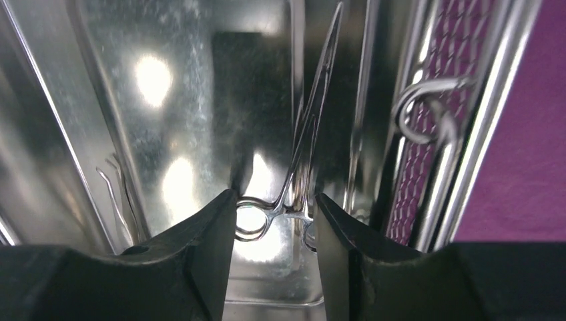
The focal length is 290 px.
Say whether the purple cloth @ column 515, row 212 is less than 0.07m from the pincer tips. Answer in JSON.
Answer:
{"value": false}
